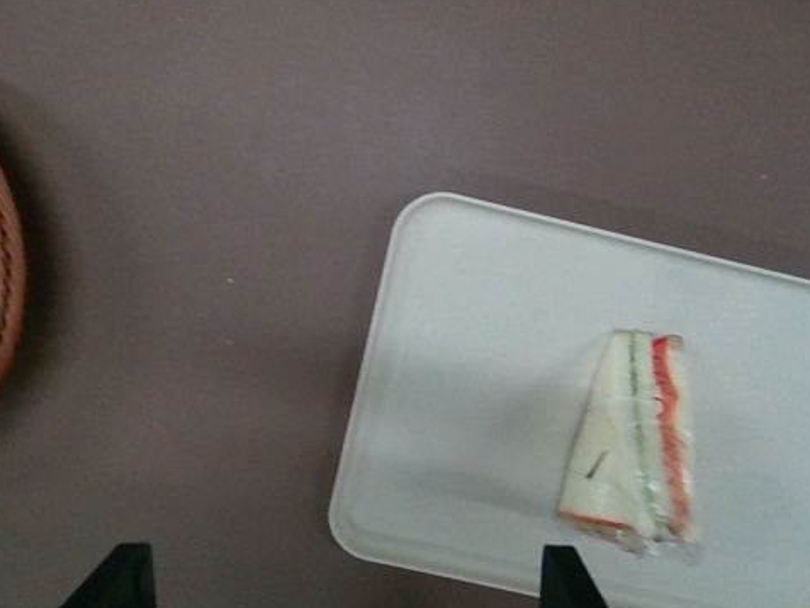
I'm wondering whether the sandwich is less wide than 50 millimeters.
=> nope
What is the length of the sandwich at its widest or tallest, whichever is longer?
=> 152 millimeters
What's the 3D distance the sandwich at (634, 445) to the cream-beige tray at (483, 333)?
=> 131 millimeters
